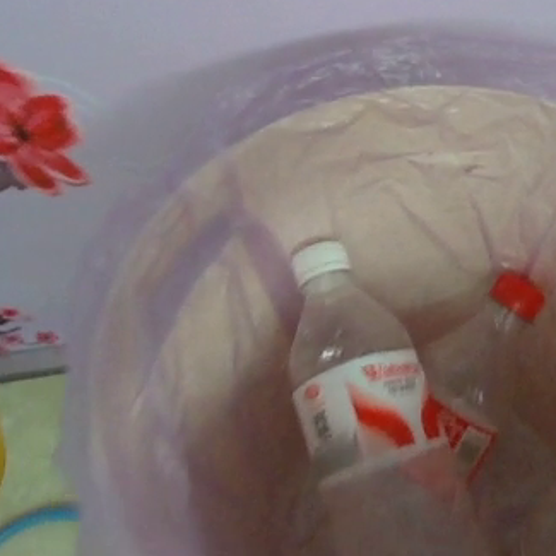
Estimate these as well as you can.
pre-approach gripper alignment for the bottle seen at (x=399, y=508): right: 0.030 meters, down: 0.205 meters
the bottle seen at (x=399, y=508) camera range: 0.303 meters
